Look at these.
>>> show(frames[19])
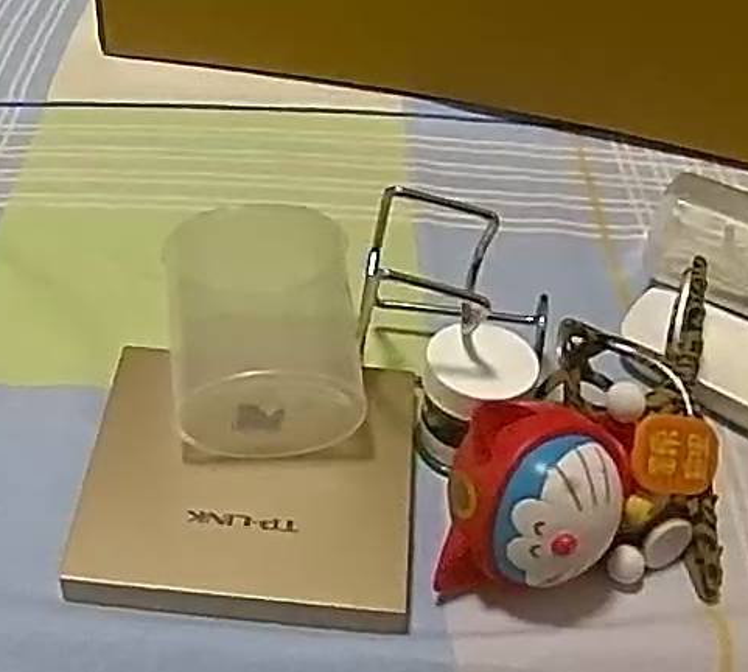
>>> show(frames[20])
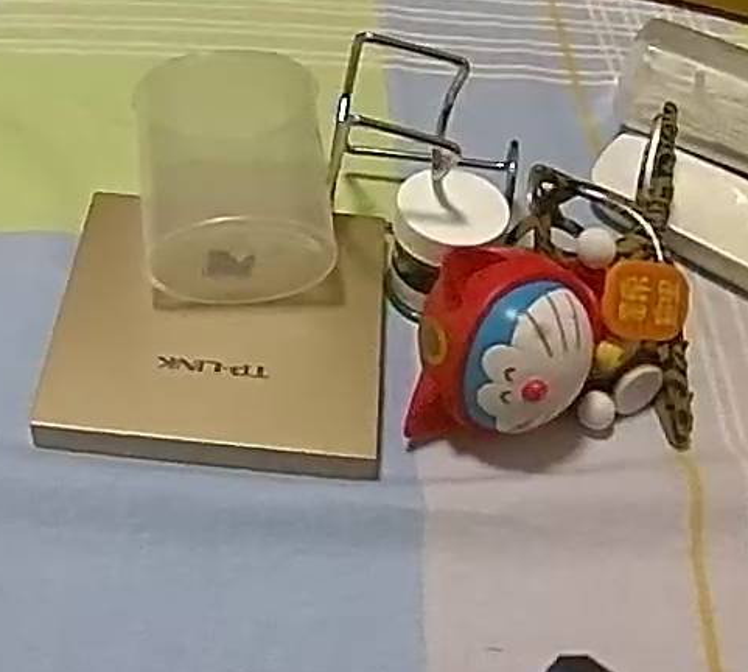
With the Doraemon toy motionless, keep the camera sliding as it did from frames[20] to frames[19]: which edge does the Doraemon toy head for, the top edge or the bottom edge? The bottom edge
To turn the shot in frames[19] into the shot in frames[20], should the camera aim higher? No
